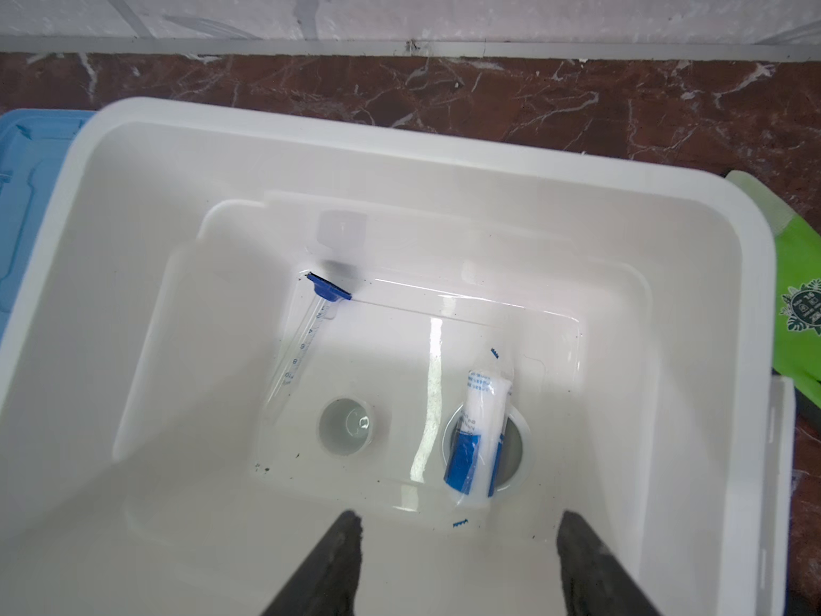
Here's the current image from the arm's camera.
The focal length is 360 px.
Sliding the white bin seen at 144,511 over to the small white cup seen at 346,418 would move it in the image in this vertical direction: up.
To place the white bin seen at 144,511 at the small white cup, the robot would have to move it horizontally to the right in the image.
